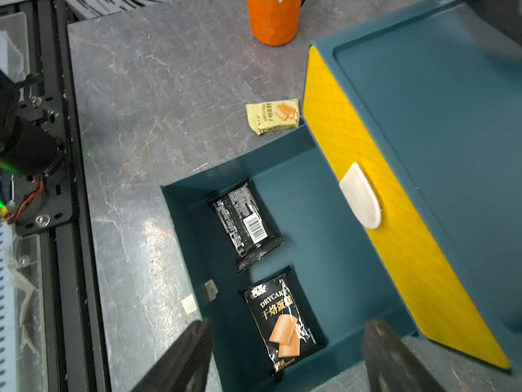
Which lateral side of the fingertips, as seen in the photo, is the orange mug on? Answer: left
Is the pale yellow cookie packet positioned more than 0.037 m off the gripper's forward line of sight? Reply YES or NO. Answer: NO.
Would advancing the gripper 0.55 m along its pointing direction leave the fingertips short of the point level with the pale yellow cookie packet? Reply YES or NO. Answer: NO.
